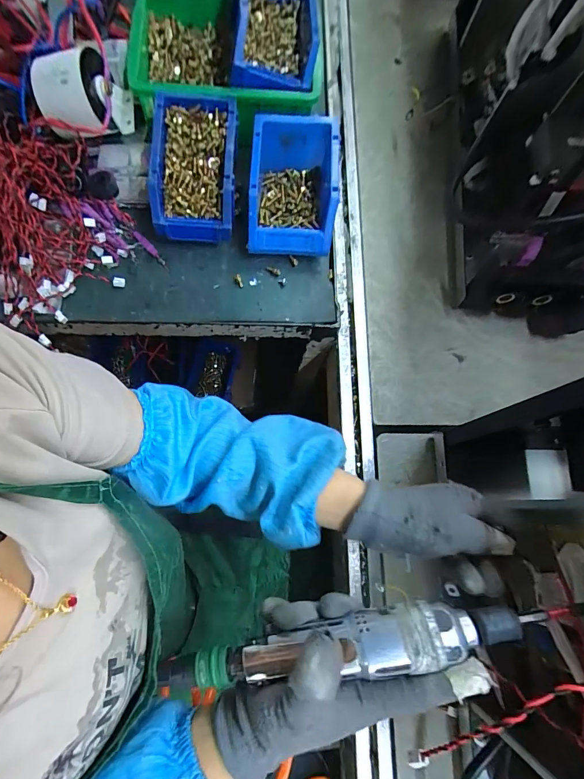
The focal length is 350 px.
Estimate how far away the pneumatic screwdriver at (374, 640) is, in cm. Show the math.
Opposite edges: (160, 667), (522, 627)
Physical size across the line of sight ~ 24.5 cm
Apparent size = sqrt((522 - 160)**2 + (667 - 627)**2) = 364 px
Depth = focal length * physical size / apparent size = 350 * 24.5 / 364 = 23.6 cm
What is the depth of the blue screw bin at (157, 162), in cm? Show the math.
Opposite edges: (194, 97), (188, 242)
Physical size across the line of sight ~ 19.7 cm
Apparent size = sqrt((194 - 188)**2 + (242 - 97)**2) = 145 px
Depth = focal length * physical size / apparent size = 350 * 19.7 / 145 = 47.6 cm
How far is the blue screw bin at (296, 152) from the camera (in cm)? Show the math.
Opposite edges: (297, 116), (291, 256)
Physical size across the line of sight ~ 18.7 cm
Apparent size = sqrt((297 - 291)**2 + (256 - 116)**2) = 140 px
Depth = focal length * physical size / apparent size = 350 * 18.7 / 140 = 46.8 cm
